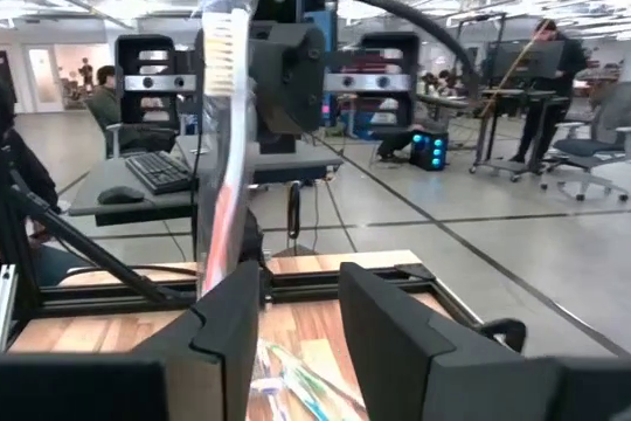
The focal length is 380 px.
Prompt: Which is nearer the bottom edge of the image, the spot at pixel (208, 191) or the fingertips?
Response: The fingertips are closer to the bottom edge than the spot at pixel (208, 191).

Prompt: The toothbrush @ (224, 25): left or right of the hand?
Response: Left, that's it.

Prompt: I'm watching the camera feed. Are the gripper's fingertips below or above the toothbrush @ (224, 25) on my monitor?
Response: The gripper's fingertips appear below the toothbrush @ (224, 25) in the picture.

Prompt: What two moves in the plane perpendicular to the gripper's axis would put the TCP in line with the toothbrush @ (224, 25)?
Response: Go 0.025 m to the left and 0.071 m up.

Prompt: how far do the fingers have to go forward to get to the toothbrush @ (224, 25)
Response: 0.060 m along the approach axis.

